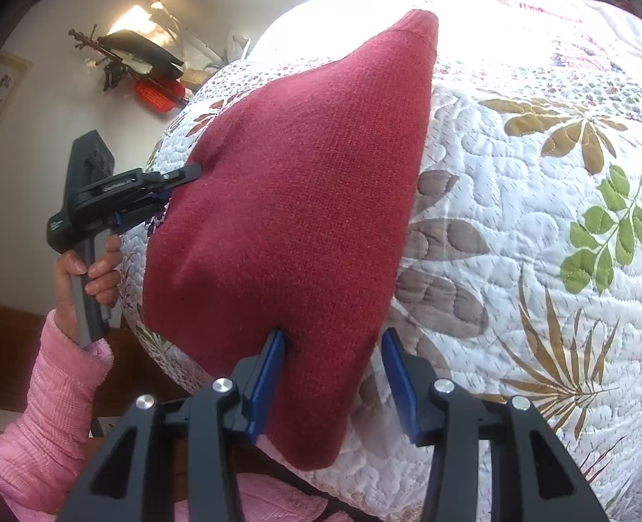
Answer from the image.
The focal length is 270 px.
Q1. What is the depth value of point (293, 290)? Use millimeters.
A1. About 118mm from the camera.

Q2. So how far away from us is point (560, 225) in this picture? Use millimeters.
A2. Roughly 104mm from the viewpoint.

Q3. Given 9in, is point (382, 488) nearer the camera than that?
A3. Yes.

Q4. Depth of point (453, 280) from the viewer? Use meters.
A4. Around 0.13m.

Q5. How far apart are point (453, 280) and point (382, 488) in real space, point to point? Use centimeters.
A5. The distance is about 15cm.

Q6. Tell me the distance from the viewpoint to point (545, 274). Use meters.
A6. Maybe 0.11m.

